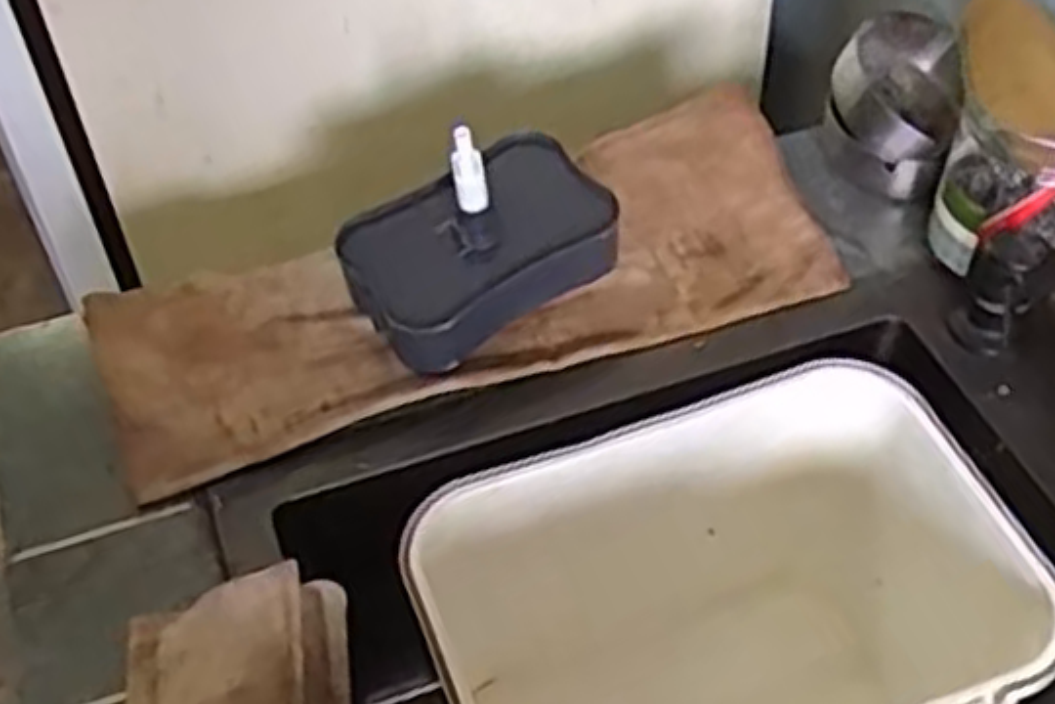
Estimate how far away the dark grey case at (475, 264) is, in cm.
65.5
